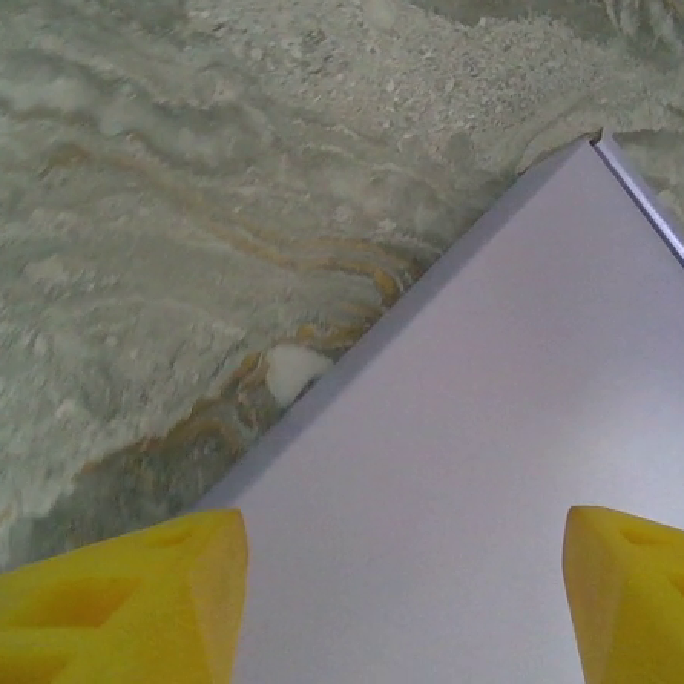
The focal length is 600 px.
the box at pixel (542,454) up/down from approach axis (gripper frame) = 41 millimetres down
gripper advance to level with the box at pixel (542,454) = 74 millimetres
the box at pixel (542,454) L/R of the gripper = right
